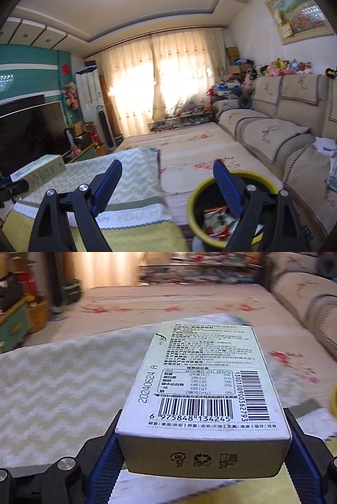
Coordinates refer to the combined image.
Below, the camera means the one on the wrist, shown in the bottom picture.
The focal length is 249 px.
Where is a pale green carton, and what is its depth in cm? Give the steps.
Location: (203, 386)
Opposite edges: (128, 396), (280, 405)
Span in pixels = √((280 − 128)² + (405 − 396)²) = 152 px
True span ≈ 6.9 cm
Distance = focal length × true span / span in pixels = 249 × 6.9 / 152 = 11.3 cm
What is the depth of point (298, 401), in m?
0.335
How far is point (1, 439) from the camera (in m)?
0.234
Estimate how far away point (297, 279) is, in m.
1.832
